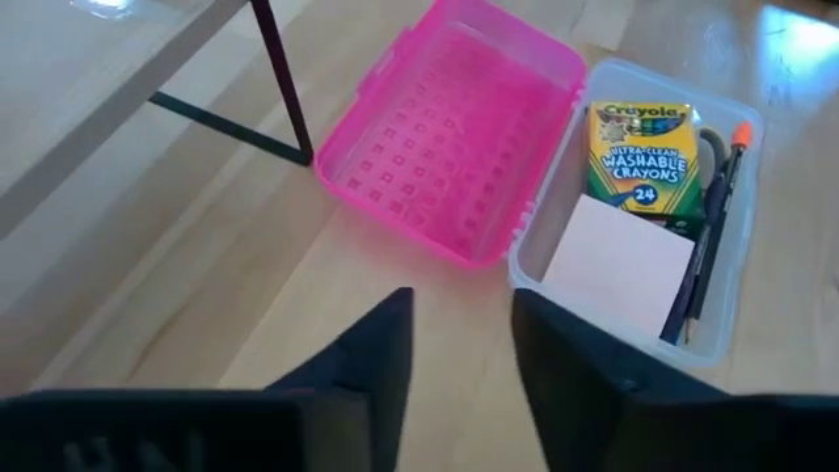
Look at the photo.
Question: Tell me if the yellow-green crayon box at (640,155) would slide into a 10 centimeters opening without touching the sides. Answer yes or no.
Answer: Yes

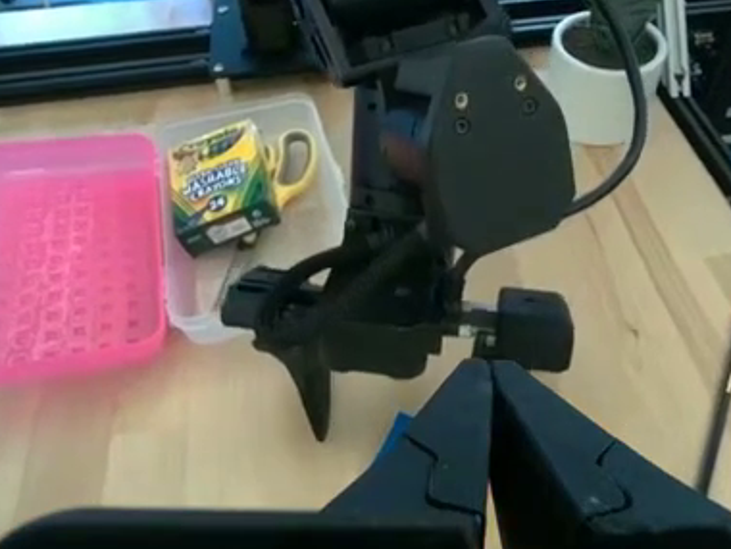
Question: Tell me if the crayon box at (227,182) would slide into a 5 centimeters opening without touching the sides. Answer yes or no.
Answer: No

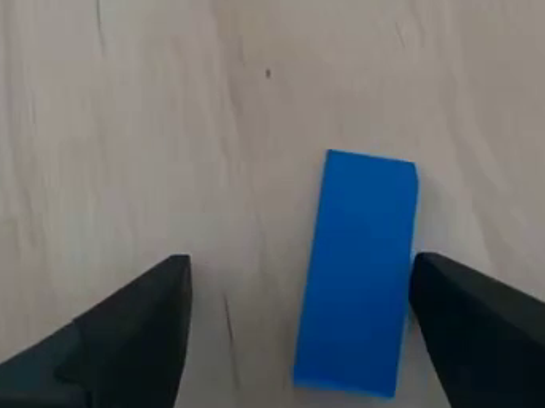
Question: Tell me if the eraser at (356,272) would slide into a 4 centimeters opening without touching the sides. Answer yes or no.
Answer: Yes

